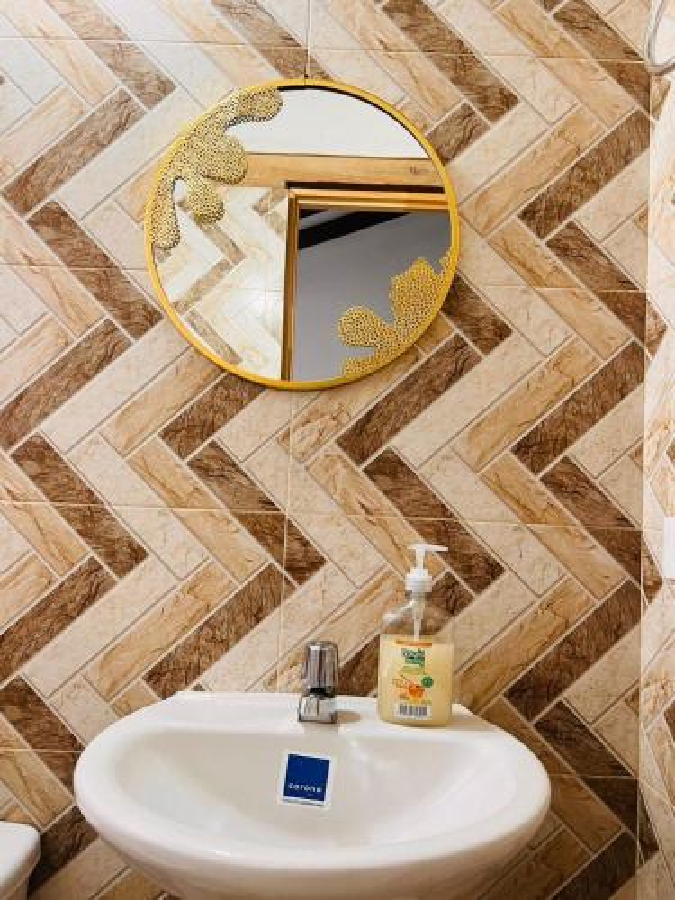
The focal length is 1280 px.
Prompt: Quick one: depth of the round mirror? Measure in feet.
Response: 5.3 feet

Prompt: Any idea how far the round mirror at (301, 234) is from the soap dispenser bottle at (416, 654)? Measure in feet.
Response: 1.8 feet

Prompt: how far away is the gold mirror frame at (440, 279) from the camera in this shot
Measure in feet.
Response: 5.3 feet

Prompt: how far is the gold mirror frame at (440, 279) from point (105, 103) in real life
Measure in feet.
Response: 1.6 feet

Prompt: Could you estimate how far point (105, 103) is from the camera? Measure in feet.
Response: 5.4 feet

